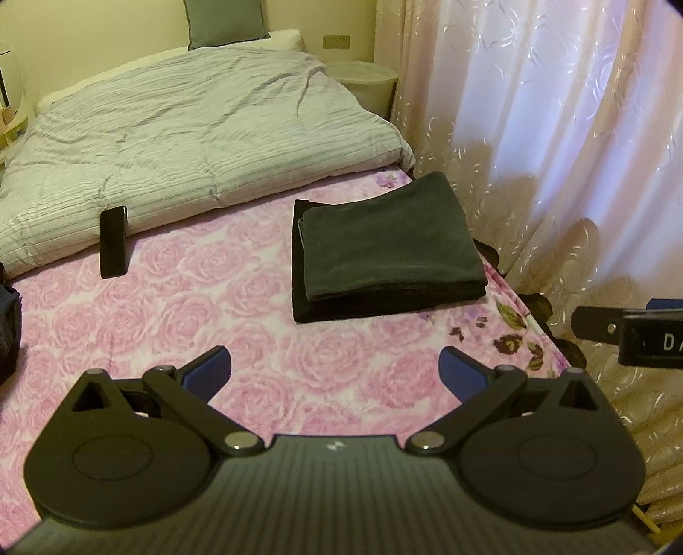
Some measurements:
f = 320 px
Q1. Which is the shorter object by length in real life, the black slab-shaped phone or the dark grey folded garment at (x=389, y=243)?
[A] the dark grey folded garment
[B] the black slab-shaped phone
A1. [B] the black slab-shaped phone

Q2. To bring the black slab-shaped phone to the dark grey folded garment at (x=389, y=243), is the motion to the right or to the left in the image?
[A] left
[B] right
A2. [B] right

